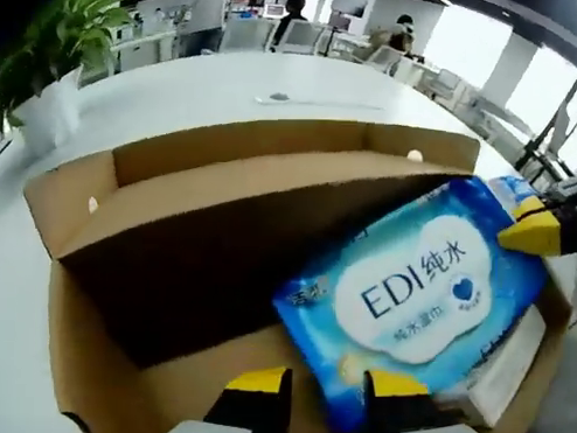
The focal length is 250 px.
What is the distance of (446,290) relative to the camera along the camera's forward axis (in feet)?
0.381

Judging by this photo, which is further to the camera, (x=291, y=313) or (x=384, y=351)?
(x=291, y=313)

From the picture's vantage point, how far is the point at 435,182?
15.5cm

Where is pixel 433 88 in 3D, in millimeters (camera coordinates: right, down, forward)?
(2376, -2388, 3367)

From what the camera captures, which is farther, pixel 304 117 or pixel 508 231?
pixel 304 117

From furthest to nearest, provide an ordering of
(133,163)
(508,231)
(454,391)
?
(133,163) → (508,231) → (454,391)

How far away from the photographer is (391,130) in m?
0.265

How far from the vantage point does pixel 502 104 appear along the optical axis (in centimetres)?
274.0

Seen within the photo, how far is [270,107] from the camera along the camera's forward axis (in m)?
0.400

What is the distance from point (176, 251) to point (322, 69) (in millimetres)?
806

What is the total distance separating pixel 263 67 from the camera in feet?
2.062

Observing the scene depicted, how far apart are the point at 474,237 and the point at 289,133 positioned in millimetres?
206

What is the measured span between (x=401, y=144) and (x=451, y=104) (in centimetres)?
461.8

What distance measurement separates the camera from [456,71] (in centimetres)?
329.3

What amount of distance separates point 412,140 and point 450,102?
4612 millimetres

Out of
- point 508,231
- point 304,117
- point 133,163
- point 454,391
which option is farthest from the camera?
point 304,117

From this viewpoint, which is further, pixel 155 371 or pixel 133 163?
pixel 133 163

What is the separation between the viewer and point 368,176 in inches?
5.03

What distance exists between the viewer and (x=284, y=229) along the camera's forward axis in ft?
0.408

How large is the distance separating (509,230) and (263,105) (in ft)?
1.319

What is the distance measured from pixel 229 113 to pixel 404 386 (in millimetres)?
402

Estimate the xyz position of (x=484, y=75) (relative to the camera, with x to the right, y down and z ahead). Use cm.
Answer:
(325.4, -277.8, 284.9)

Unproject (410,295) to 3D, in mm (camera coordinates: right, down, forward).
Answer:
(68, 43, 120)
